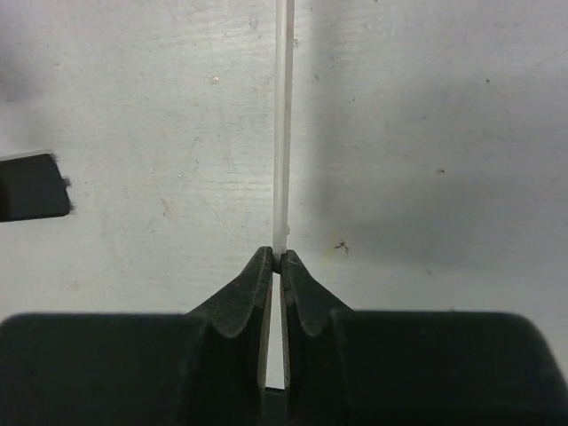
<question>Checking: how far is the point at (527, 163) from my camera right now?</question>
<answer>151 millimeters</answer>
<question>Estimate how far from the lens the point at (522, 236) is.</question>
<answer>162 millimeters</answer>
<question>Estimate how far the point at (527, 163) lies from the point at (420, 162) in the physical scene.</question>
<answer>45 millimeters</answer>
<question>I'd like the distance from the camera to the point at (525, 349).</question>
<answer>32 millimeters</answer>
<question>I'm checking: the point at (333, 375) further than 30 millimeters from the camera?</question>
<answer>Yep</answer>
